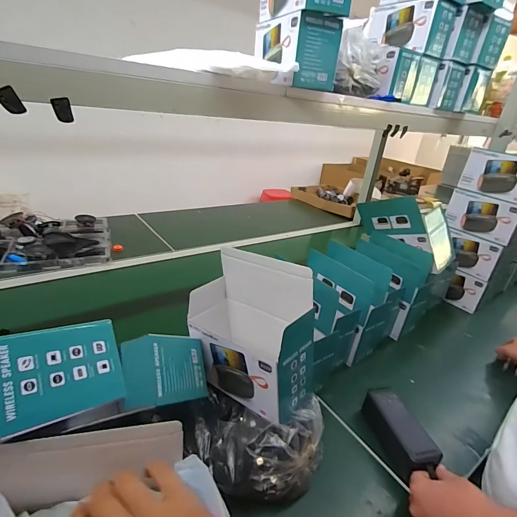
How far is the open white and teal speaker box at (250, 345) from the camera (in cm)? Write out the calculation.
Opposite edges: (258, 254), (258, 414)
Actual size ≈ 23.1 cm
Size in pixels = 414 - 254 = 160 px
Focal length ≈ 330 px
Distance from the camera = focal length * actual size / size in pixels = 330 * 23.1 / 160 = 47.6 cm
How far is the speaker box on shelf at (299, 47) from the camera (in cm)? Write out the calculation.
Opposite edges: (254, 52), (338, 52)
Actual size ≈ 15.4 cm
Size in pixels = 338 - 254 = 84 px
Distance from the camera = focal length * actual size / size in pixels = 330 * 15.4 / 84 = 60.5 cm
